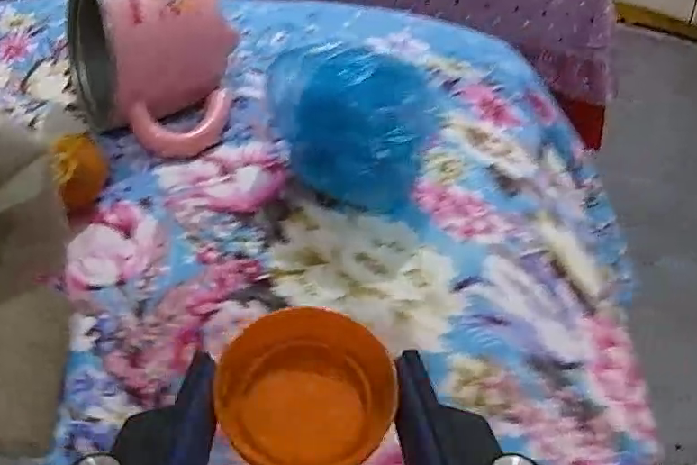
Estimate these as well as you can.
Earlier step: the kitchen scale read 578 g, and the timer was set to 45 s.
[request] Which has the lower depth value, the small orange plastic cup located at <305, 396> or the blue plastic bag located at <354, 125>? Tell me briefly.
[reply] Going with the small orange plastic cup.
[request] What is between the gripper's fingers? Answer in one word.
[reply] Cup
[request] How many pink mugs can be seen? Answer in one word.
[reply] One
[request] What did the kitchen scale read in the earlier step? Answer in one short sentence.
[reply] The kitchen scale read 578 g.
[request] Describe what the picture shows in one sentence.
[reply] A gripper is around an orange cup above a floral cloth, with a pink mug lying on its side and a blue plastic-looking bundle further back.
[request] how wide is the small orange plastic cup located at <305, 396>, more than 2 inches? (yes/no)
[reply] no
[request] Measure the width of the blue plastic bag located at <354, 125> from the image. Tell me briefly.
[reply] Probably around 2.5 inches.
